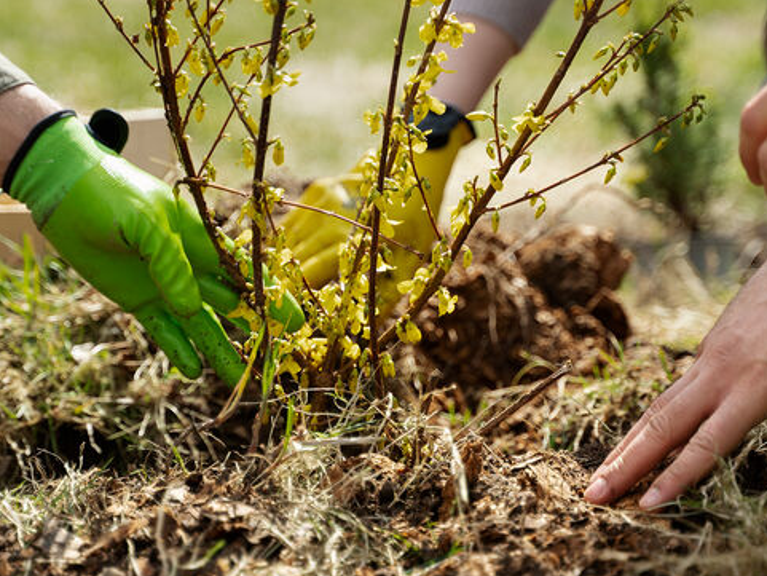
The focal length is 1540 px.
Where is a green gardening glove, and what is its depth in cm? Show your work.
Pixel: (134, 243)
Opposite edges: (29, 138), (243, 374)
Apparent size = √((243 − 29)² + (374 − 138)²) = 319 px
Real size ≈ 21.2 cm
Distance = focal length × real size ÷ apparent size = 1540 × 21.2 ÷ 319 = 102.3 cm
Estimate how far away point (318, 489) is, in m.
0.892
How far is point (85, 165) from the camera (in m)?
1.029
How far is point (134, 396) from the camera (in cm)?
111.1
